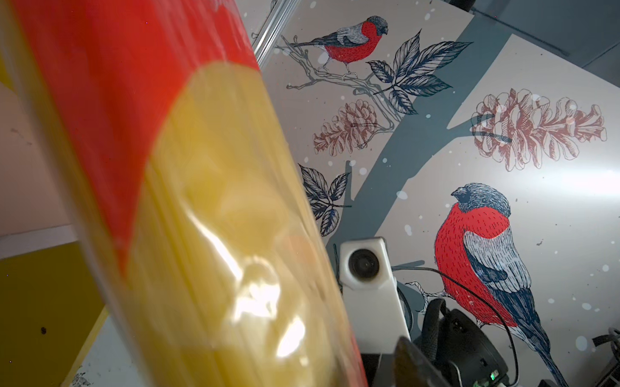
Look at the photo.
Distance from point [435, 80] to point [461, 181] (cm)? about 22.2 cm
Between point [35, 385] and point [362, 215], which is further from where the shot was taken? point [362, 215]
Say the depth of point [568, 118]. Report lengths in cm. about 59.6 cm
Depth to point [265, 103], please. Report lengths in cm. about 8.2 cm
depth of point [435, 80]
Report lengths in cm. about 65.4 cm
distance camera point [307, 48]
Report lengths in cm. about 74.1 cm
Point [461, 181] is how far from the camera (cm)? about 64.5 cm
